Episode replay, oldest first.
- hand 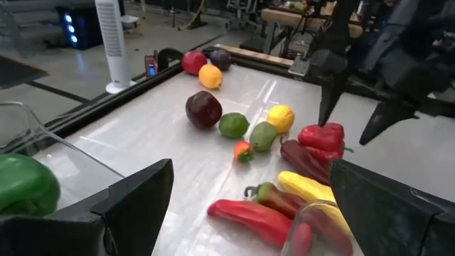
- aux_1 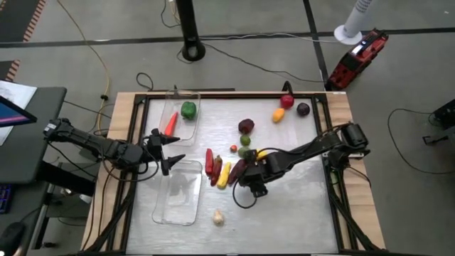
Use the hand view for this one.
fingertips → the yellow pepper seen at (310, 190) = 231 millimetres
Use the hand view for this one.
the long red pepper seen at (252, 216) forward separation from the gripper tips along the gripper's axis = 118 millimetres
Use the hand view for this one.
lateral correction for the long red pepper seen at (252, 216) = right
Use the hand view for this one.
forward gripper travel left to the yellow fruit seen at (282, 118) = 323 millimetres
